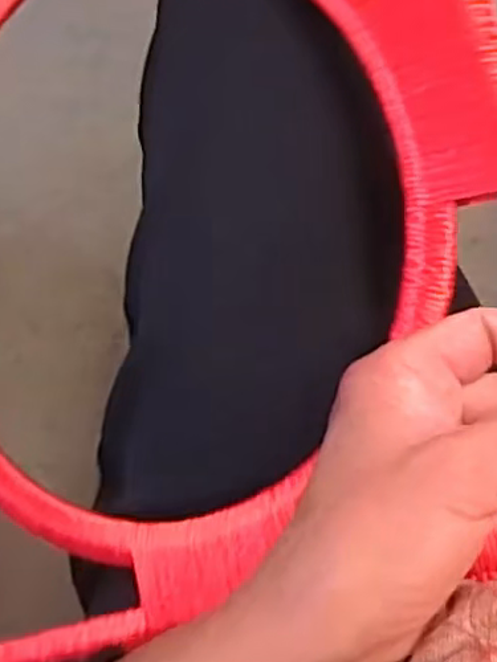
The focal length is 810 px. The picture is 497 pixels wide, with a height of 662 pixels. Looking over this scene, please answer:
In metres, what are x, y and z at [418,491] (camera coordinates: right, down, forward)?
(0.047, 0.044, 0.219)

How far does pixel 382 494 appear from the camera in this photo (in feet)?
0.727

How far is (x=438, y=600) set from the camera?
0.218 meters

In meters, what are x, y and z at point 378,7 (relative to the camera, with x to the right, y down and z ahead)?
(0.047, -0.116, 0.286)

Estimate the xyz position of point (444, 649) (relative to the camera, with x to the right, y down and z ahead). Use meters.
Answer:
(0.056, 0.090, 0.223)

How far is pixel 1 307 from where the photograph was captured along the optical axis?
952mm

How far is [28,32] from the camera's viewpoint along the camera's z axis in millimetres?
898

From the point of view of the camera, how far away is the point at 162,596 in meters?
0.334

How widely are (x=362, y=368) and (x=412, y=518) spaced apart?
5.8 cm

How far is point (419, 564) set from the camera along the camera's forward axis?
21.6 cm

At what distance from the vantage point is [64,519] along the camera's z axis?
0.355 meters

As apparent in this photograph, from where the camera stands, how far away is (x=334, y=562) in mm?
218

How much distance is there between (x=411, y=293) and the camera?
11.43 inches
